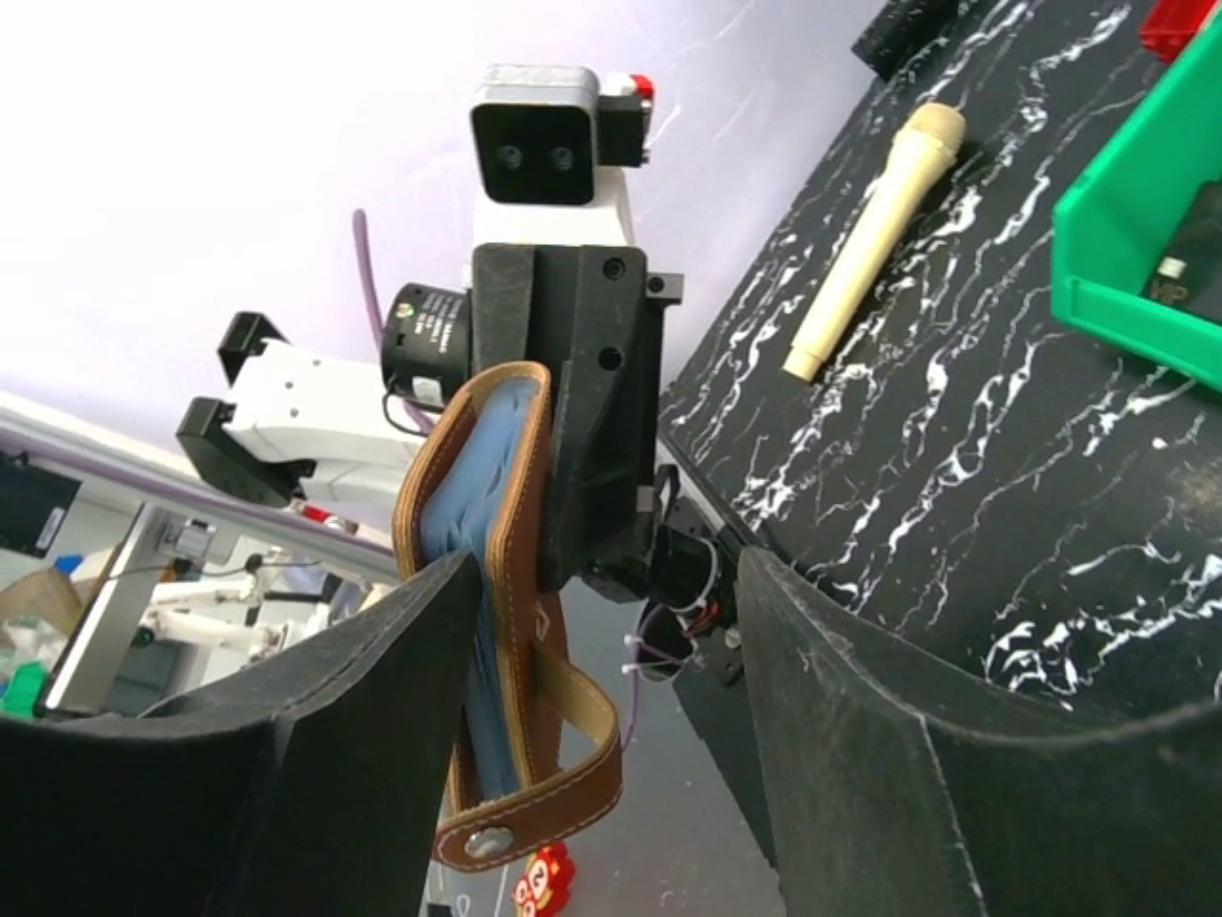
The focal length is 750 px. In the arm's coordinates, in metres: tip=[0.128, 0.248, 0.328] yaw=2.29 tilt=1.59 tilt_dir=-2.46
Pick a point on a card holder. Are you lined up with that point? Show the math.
Card holder: pixel (501, 554)
Going straight down, the gripper lands at: (604, 565)
Gap right in the picture ≈ -0.005 m
Gap up in the picture ≈ -0.004 m
Picture right, in the arm's axes = (cos(yaw), sin(yaw)) = (cos(2.29), sin(2.29)) = (-0.659, 0.752)
Picture up, in the arm's axes = (-sin(yaw), cos(yaw)) = (-0.752, -0.659)
Move = gap right · picture right + gap up · picture up = -0.005 · (-0.659, 0.752) + (-0.004) · (-0.752, -0.659) = (0.006, -0.001) m
Goal = tip + move = (0.128, 0.248) + (0.006, -0.001) = (0.134, 0.247) m
Distance to move = √(0.006² + (-0.001)²) = 0.006 m
Lined up (within 0.02 m)? 0.006 < 0.02, so yes
